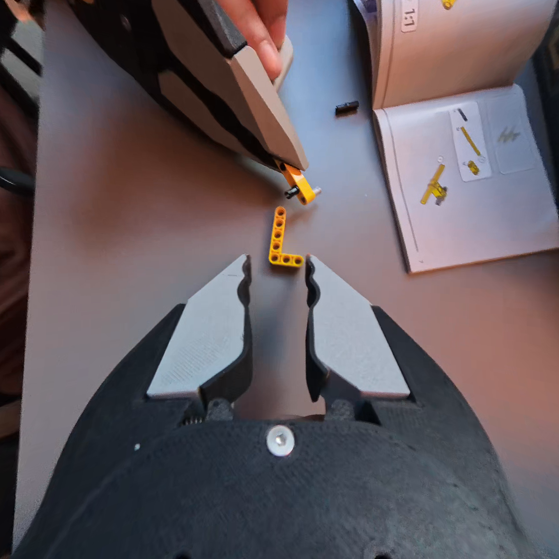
please estimate depth for the point at 104,130
Use centimetres. Round it.
18 centimetres.
What distance is the point at 248,357 from the camera at? Use centimetres. Round it.
8 centimetres.
Distance from the point at 502,136 to the point at 414,391? Use centimetres. Round it.
20 centimetres.
